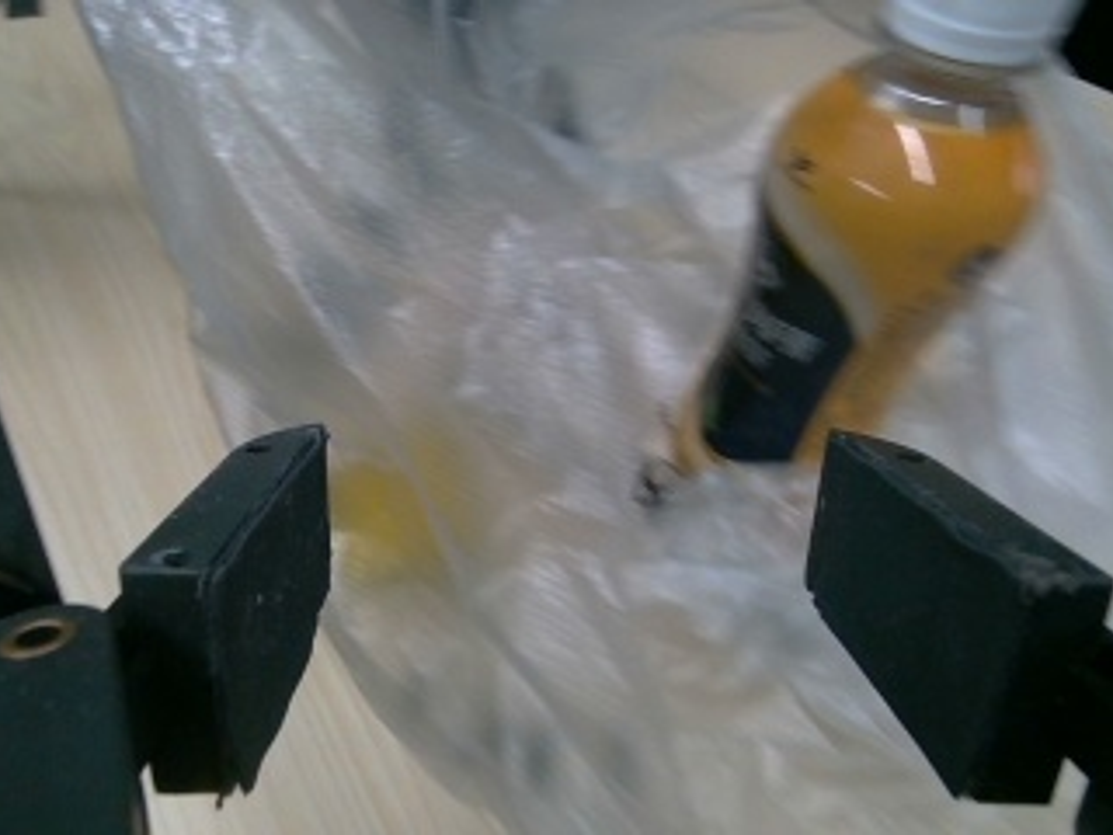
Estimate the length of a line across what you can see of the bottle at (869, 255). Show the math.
Physical size ≈ 5.0 cm
Edges: (763, 213), (970, 296)
Size in pixels = √((970 - 763)² + (296 - 213)²) = 223 px
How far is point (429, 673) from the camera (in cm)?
21.8
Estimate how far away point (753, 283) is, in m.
0.199
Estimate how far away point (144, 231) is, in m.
0.344
